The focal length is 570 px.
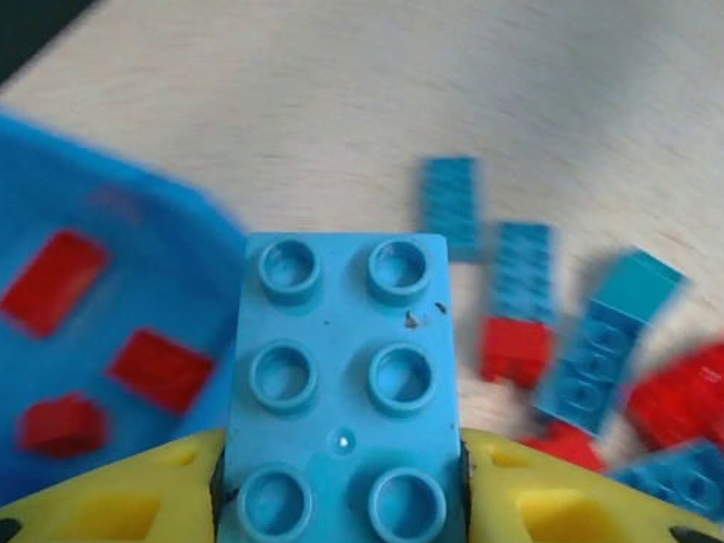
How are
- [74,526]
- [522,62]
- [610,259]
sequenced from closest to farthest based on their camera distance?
1. [74,526]
2. [610,259]
3. [522,62]

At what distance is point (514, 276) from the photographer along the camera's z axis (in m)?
0.30

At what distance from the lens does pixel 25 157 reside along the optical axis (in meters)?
0.29

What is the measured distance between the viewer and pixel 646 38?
39.7cm

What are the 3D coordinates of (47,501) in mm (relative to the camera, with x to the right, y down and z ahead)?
(-37, 27, 66)

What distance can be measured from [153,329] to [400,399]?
0.926ft

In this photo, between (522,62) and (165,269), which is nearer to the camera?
(165,269)

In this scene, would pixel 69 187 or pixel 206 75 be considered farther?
pixel 206 75

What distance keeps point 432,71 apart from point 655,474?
28.9 centimetres

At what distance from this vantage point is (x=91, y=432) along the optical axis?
0.946 feet

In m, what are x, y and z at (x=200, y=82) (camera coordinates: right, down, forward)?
(-0.126, -0.147, 0.434)

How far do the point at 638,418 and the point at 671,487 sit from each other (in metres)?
0.03

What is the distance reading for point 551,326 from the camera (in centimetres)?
28.8

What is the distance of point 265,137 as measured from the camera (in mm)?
398

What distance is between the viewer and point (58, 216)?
365mm

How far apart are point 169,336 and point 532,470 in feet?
0.94

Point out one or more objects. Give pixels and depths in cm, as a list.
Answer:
- light blue brick (341, 372): 8.1 cm

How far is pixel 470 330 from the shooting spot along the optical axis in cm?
31.3
